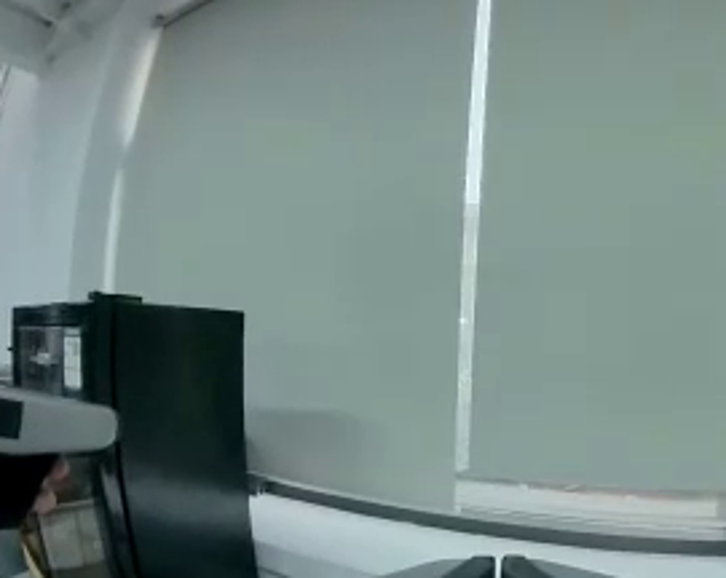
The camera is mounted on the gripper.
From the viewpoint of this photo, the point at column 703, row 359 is 28 in away.
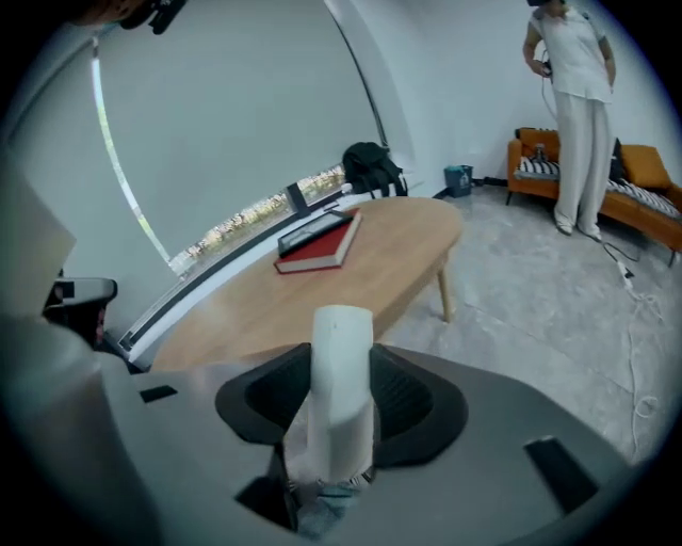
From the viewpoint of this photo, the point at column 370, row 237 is 14 in away.
